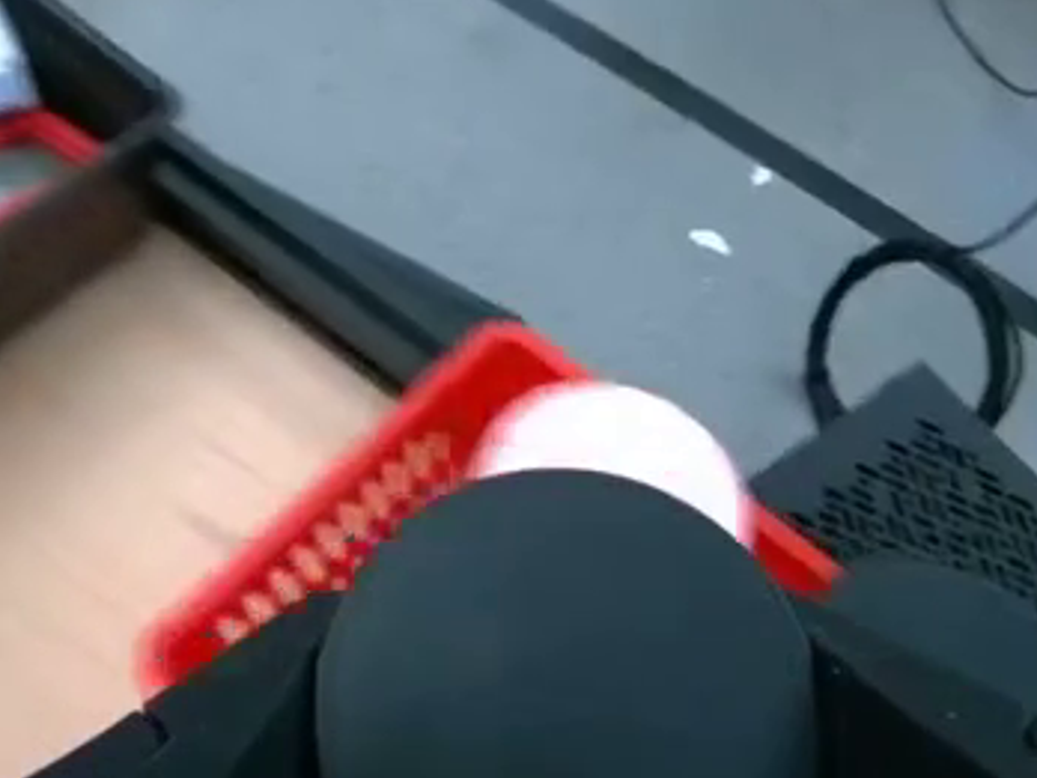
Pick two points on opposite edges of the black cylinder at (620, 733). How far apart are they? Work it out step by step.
Actual size ≈ 4.3 cm
Edges: (317, 733), (820, 733)
Size in the image = 820 − 317 = 503 px
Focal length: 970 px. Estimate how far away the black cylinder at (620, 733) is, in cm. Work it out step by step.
Depth = focal length × actual size / size in the image = 970 × 4.3 / 503 = 8.3 cm
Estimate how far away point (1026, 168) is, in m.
1.622
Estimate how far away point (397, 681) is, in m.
0.083
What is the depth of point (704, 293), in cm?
143.7
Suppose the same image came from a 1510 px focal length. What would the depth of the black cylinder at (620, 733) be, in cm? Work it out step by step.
Depth = focal length × actual size / size in the image = 1510 × 4.3 / 503 = 12.9 cm
